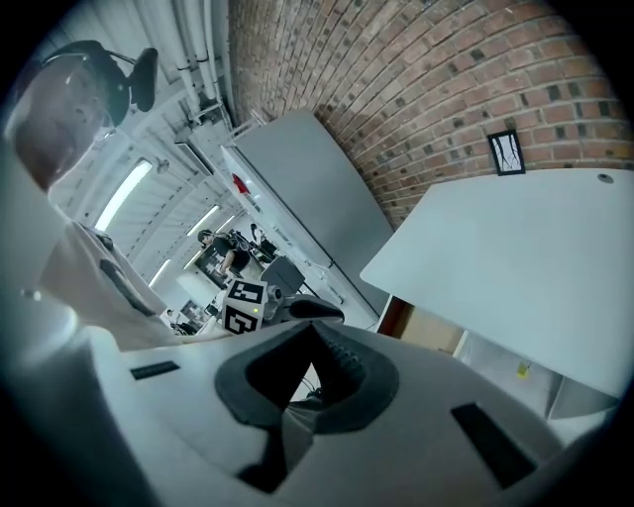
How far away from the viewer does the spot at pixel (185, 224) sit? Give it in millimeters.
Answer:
3483 millimeters
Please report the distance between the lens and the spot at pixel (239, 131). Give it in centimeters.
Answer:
110.8 centimeters
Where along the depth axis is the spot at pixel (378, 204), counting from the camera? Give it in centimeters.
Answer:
103.9 centimeters
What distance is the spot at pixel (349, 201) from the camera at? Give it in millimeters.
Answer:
871 millimeters
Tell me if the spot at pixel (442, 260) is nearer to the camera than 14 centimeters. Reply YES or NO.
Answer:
NO
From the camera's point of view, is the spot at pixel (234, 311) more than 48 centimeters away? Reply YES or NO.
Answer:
NO
